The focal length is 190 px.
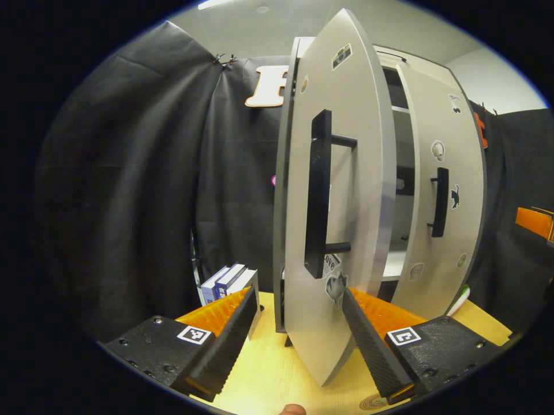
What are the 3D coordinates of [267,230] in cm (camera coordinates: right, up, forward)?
(-4.0, -10.4, 73.7)

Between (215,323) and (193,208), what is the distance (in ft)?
2.246

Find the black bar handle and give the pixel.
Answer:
(319, 193)

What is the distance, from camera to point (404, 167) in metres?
0.536

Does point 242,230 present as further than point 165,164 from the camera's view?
Yes

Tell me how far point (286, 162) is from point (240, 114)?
21.70 inches

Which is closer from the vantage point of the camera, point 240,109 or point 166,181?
point 166,181

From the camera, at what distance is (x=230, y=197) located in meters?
0.754

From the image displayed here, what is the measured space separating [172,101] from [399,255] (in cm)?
96.8

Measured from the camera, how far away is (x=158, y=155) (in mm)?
492

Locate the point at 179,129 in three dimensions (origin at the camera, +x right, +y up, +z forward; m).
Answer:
(-0.372, 0.325, 0.562)

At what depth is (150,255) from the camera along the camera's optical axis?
47.5 cm

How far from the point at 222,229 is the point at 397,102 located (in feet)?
2.974

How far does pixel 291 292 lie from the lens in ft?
1.057

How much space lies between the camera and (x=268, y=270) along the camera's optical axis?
0.756m

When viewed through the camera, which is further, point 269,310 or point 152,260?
point 269,310

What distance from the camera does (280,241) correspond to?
365mm

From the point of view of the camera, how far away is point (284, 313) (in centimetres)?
39.0

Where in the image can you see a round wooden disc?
(375, 402)
